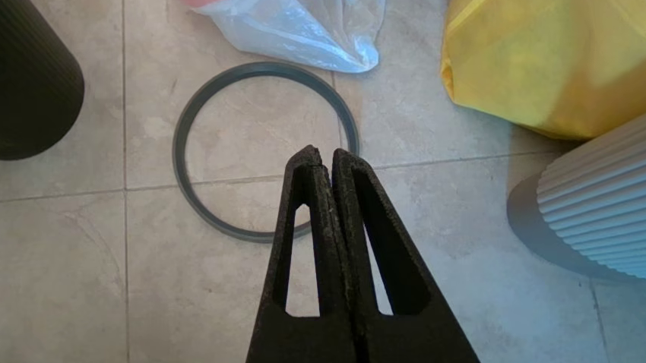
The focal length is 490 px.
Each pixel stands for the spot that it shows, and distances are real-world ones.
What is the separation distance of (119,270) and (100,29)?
359 mm

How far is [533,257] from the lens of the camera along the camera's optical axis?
0.666 meters

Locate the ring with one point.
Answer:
(180,150)

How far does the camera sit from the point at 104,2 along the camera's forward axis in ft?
2.336

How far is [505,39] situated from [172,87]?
0.446 m

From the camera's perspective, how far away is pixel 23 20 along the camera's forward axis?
501mm

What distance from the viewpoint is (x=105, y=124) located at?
2.218 ft

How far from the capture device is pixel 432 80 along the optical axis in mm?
710

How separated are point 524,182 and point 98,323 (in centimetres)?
59.0

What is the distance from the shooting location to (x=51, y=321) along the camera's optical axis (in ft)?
2.019

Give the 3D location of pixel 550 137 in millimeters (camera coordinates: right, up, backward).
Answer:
(311, 60, -687)

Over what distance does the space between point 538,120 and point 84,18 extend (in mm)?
648

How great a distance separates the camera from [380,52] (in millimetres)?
716

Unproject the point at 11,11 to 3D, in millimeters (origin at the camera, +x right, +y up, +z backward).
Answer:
(-320, 176, -476)

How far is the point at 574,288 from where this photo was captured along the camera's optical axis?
0.661m
